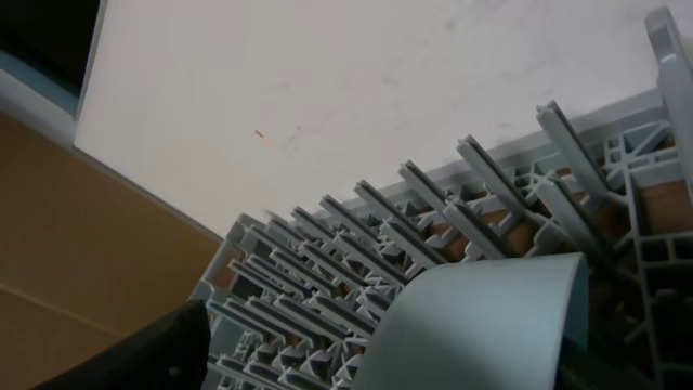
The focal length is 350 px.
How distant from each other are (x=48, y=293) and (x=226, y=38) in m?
0.470

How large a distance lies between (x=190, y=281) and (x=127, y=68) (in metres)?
0.388

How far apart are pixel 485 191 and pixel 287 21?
8.50 inches

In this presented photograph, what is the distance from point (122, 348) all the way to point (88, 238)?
606 mm

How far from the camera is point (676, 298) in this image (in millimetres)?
163

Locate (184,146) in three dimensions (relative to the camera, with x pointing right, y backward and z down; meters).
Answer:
(-0.222, -0.473, -0.066)

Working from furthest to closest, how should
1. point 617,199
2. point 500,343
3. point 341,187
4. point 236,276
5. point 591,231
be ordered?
point 236,276 → point 341,187 → point 617,199 → point 591,231 → point 500,343

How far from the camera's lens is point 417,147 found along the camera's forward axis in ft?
1.109

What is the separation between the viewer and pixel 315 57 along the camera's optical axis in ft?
0.978

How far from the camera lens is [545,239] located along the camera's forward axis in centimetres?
22.3

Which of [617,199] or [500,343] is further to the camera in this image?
[617,199]

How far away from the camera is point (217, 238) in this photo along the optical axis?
2.244 feet

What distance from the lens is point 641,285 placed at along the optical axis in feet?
0.575

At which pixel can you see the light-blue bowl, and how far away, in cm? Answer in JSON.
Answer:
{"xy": [488, 324], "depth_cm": 8.5}

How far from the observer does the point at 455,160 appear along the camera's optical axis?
1.093 feet

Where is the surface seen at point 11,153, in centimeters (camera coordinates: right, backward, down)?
(-49.5, -51.0, -6.2)

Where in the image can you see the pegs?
(357, 226)

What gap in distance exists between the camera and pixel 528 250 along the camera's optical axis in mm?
235

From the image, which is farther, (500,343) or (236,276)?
(236,276)
